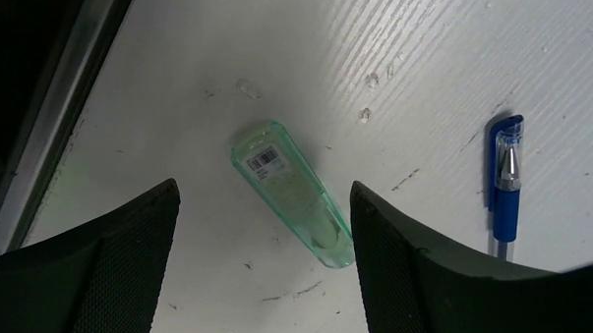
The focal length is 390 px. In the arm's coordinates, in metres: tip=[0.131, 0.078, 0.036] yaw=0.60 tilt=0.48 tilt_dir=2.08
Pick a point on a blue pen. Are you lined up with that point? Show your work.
Blue pen: at (506, 132)
Going straight down, the gripper lands at: (262, 167)
Error right in the image ≈ 0.107 m
Error up in the image ≈ 0.015 m
Image right, in the arm's axes = (cos(yaw), sin(yaw)) = (cos(0.60), sin(0.60)) = (0.825, 0.565)
Image up, in the arm's axes = (-sin(yaw), cos(yaw)) = (-0.565, 0.825)
Move = error right × image right + error up × image up = 0.107 × (0.825, 0.565) + 0.015 × (-0.565, 0.825) = (0.080, 0.073) m
Goal = tip + move = (0.131, 0.078) + (0.080, 0.073) = (0.211, 0.151) m
Distance to move = √(0.080² + 0.073²) = 0.108 m
Lined up (within 0.02 m)? 0.108 ≥ 0.02, so no
